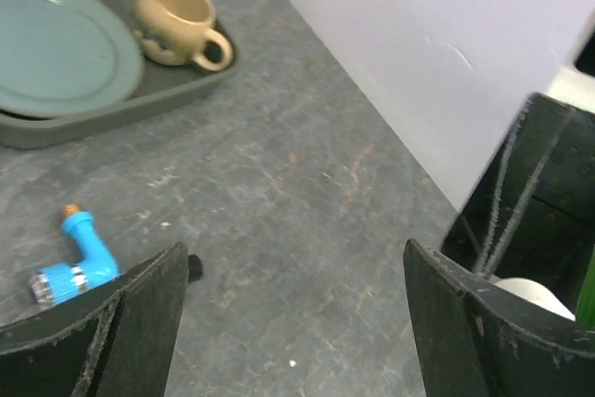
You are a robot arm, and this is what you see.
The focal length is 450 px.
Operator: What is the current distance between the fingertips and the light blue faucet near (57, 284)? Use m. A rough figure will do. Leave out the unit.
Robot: 0.30
